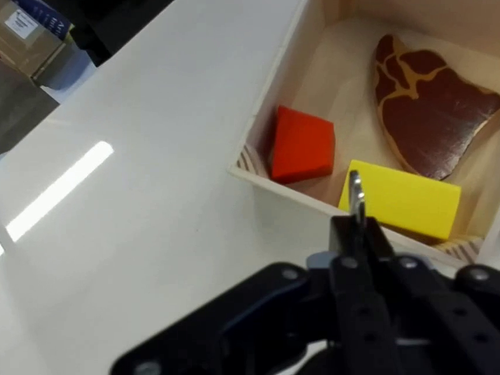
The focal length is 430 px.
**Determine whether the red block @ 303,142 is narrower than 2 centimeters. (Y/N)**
N

